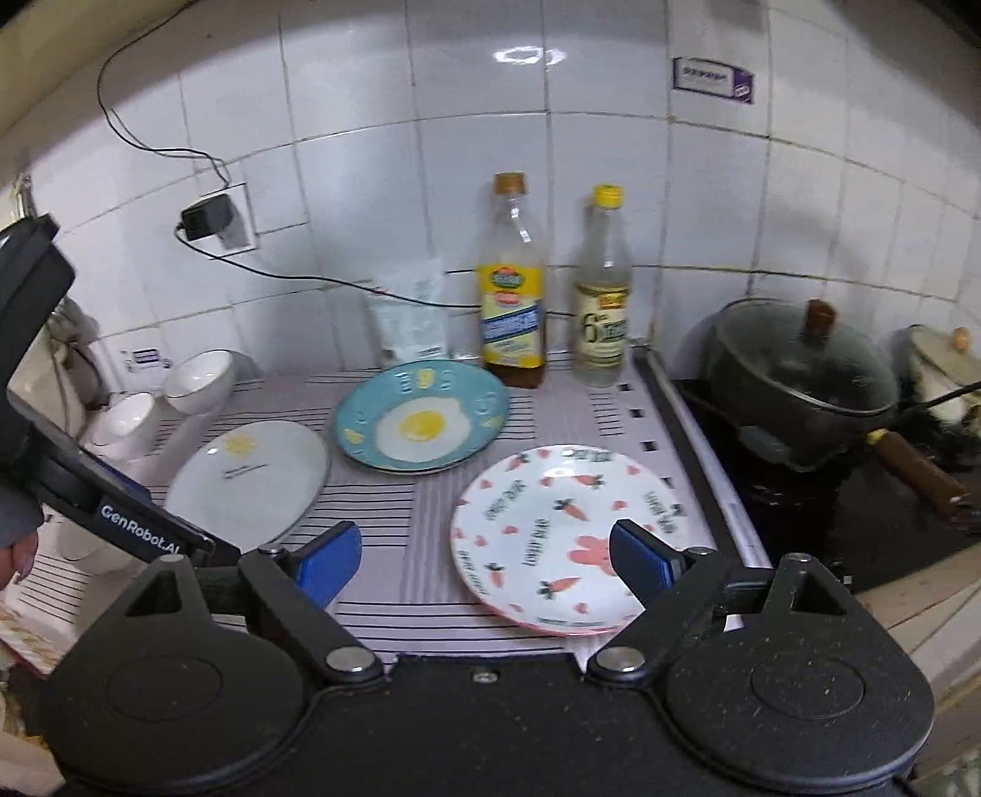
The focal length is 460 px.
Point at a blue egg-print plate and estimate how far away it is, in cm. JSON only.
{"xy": [430, 413], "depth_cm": 53.5}
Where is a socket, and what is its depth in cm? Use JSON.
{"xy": [236, 239], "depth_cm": 50.5}
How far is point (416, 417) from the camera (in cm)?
53.1
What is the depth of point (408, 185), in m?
0.49
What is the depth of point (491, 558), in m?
0.37
